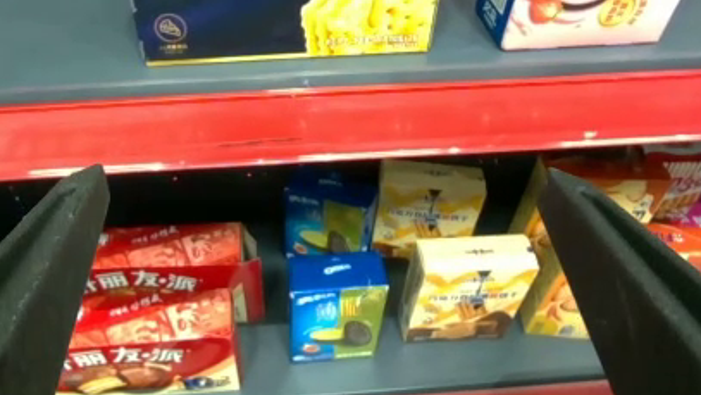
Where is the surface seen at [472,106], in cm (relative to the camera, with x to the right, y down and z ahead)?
(6.1, -4.6, 29.6)

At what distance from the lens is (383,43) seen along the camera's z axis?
11.40 inches

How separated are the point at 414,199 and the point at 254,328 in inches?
8.51

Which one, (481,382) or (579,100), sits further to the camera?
(481,382)

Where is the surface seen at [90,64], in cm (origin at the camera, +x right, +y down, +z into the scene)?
(-13.1, -6.7, 27.1)

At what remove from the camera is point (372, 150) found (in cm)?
29.0

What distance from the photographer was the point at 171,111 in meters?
0.263

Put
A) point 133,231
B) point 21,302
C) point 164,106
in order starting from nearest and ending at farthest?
point 21,302 → point 164,106 → point 133,231

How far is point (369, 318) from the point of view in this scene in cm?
53.8

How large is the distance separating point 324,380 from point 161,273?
19.7 centimetres

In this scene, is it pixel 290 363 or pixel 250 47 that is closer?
pixel 250 47

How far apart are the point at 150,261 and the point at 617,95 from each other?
1.309 ft

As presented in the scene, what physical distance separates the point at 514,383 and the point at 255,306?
27.9 centimetres

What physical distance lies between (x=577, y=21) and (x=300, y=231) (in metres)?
0.379

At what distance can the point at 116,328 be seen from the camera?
0.468 m

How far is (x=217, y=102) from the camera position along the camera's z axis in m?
0.266

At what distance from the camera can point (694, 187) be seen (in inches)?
25.60

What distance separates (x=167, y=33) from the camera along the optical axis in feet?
0.857

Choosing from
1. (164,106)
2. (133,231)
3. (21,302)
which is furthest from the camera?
(133,231)

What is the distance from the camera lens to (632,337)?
0.096 meters

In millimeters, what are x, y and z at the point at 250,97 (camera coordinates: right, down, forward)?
(-49, -48, 269)

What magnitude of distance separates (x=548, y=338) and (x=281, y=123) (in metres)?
0.486

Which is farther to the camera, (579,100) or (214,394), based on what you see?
(214,394)
